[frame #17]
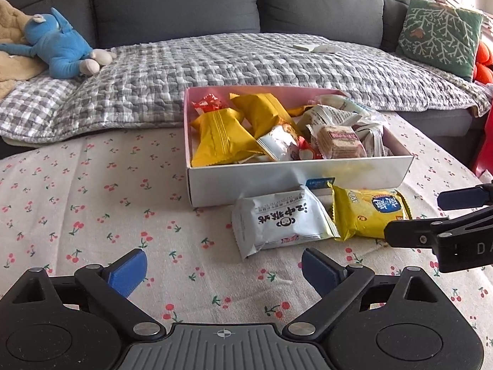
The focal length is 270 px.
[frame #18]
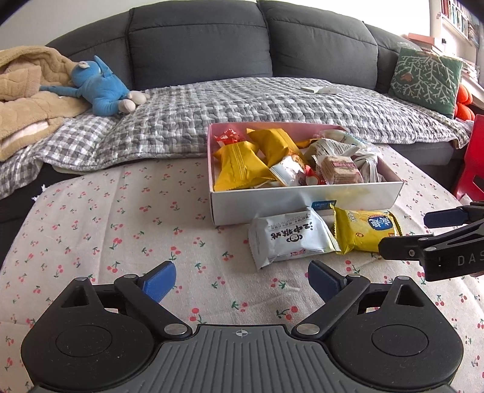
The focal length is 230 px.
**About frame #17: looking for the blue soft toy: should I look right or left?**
left

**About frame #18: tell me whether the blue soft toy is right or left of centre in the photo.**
left

